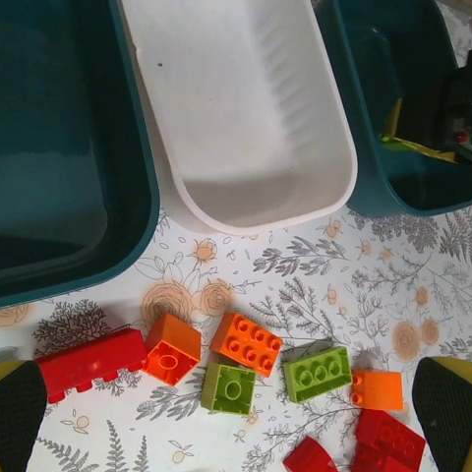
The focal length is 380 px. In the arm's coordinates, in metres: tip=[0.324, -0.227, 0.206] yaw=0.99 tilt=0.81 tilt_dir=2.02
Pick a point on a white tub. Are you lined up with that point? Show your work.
White tub: at (238, 109)
Spot straight below the gripper: (101, 346)
Offset right in the image ≈ 0.113 m
Offset up in the image ≈ 0.197 m
Image right, in the arm's axes = (cos(yaw), sin(yaw)) = (cos(0.99), sin(0.99)) = (0.549, 0.836)
Image up, in the arm's axes = (-sin(yaw), cos(yaw)) = (-0.836, 0.549)
Move = offset right × image right + offset up × image up = 0.113 × (0.549, 0.836) + 0.197 × (-0.836, 0.549) = (-0.103, 0.203) m
New position = tip + move = (0.324, -0.227) + (-0.103, 0.203) = (0.221, -0.024) m
Length of the move = √((-0.103)² + 0.203²) = 0.228 m
Lined up (within 0.02 m)? 0.228 ≥ 0.02, so no
